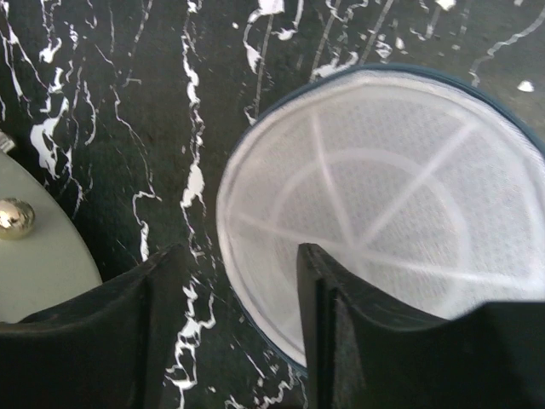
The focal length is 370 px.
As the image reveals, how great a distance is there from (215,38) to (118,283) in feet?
0.49

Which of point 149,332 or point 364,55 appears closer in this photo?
point 149,332

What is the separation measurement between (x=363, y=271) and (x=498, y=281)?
5.3 cm

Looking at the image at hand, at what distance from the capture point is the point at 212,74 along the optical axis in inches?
7.94

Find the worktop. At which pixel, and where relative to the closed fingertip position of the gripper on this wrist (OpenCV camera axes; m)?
(155, 102), offset (-0.057, -0.079, 0.069)

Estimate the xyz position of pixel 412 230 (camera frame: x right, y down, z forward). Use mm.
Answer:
(59, 11, 157)

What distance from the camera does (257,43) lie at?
190mm

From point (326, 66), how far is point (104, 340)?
15.7 centimetres

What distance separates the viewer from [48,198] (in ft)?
0.76

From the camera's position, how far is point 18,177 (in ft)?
0.73

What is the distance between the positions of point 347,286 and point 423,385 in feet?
0.15

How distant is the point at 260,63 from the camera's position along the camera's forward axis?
7.54 inches

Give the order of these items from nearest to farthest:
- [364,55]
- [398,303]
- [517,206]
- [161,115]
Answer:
[398,303]
[517,206]
[364,55]
[161,115]

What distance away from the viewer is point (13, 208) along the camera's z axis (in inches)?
7.66

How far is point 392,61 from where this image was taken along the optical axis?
17.0 cm

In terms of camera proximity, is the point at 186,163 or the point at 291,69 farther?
the point at 186,163

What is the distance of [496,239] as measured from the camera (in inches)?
5.76

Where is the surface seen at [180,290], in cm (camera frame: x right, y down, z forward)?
(-3.5, 3.2, 13.7)
